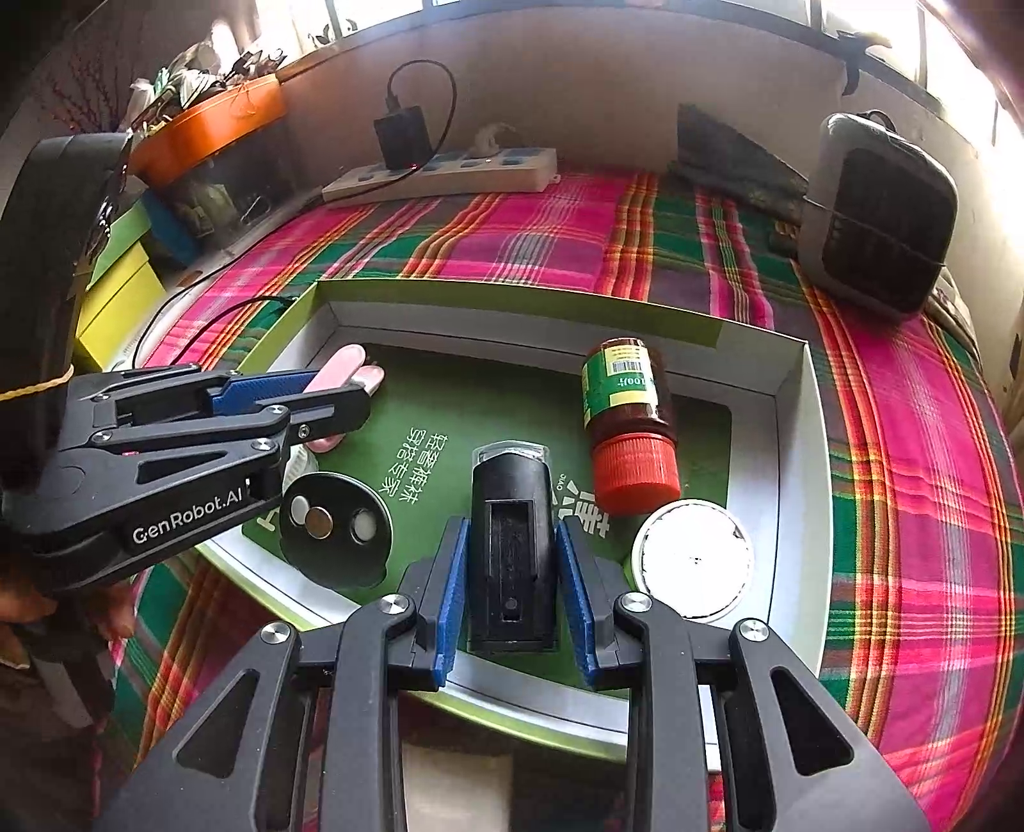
[request] Which side of the image would the brown bottle move toward on its way to the black disc @ [336, 528], the left or the right?
[reply] left
[request] Going by the photo, to move the shallow box @ [794, 410] to where the black disc @ [336, 528] is, would you go right or left?
[reply] left
[request] Robot gripper fingers open to 4 centimeters: is the brown bottle too wide to fit between them? Return a boolean.
[reply] False
[request] which way does the black disc @ [336, 528] need to move to get to the white disc @ [695, 560]? left or right?
[reply] right
